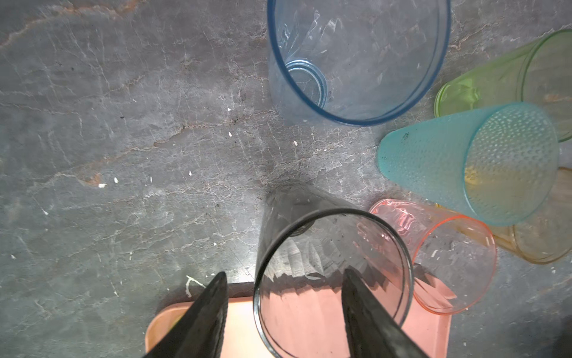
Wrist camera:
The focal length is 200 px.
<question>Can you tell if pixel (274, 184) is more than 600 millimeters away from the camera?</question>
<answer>No</answer>
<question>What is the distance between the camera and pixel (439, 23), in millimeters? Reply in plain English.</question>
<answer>Around 94 millimeters.</answer>
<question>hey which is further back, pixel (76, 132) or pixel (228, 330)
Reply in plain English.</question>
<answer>Looks like pixel (228, 330).</answer>
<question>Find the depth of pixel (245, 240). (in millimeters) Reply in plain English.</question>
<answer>233 millimeters.</answer>
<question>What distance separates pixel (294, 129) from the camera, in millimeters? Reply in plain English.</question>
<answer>Approximately 226 millimeters.</answer>
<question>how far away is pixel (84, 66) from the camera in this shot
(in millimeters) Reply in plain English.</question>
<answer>Looks like 190 millimeters.</answer>
